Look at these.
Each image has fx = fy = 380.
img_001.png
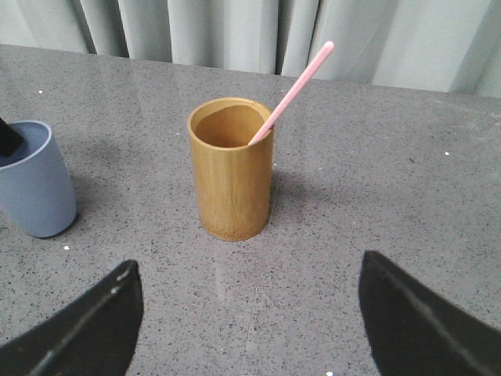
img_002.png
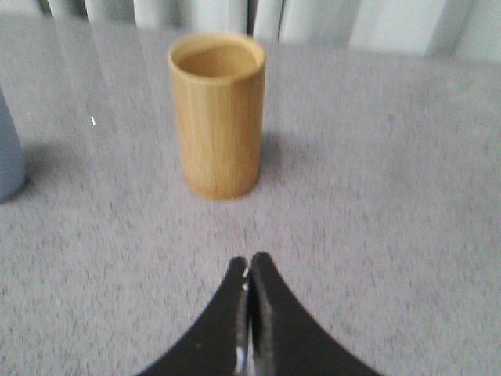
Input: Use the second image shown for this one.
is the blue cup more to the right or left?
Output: left
